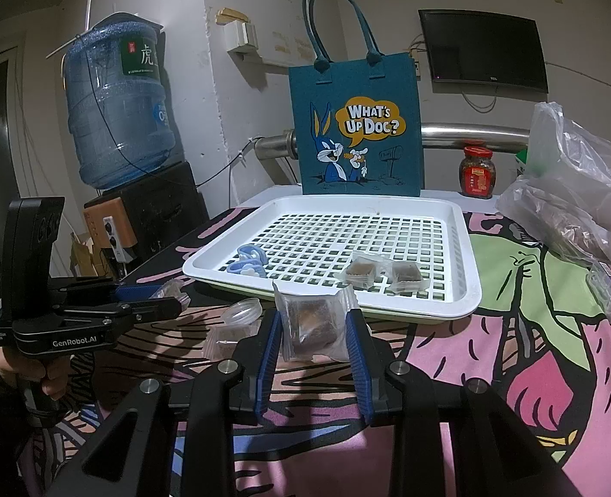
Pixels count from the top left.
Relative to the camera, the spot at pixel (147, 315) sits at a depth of 0.171 m.
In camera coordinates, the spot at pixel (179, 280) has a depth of 0.339 m.
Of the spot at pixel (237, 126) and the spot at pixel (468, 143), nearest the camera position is the spot at pixel (468, 143).
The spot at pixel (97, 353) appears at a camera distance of 0.215 m.
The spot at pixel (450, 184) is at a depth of 1.419 m.
